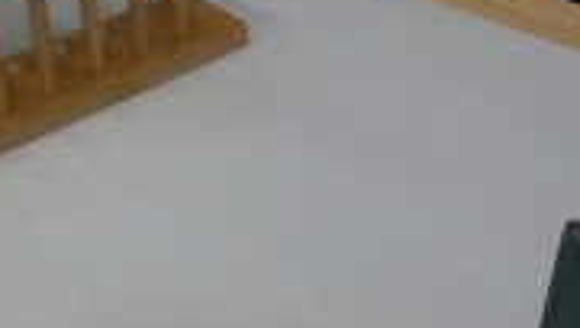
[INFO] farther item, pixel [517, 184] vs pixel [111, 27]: pixel [111, 27]
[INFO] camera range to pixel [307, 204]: 33 cm
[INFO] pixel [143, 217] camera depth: 32 cm
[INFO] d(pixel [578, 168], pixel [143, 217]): 20 cm
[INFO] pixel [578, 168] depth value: 36 cm
